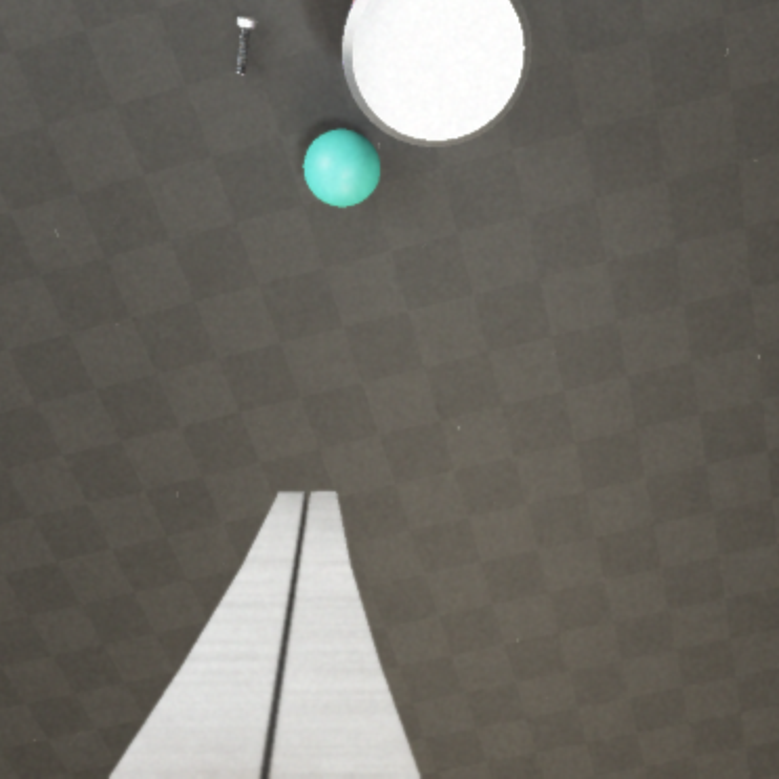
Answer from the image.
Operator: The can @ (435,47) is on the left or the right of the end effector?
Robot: right
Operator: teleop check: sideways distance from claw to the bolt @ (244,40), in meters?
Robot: left 0.062 m
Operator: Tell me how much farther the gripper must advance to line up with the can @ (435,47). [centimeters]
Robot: 23.8 cm
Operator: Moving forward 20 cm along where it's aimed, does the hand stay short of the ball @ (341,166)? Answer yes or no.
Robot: yes
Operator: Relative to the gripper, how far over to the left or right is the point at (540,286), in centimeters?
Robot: right 9.9 cm
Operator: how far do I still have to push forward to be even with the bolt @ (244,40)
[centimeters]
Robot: 34.1 cm
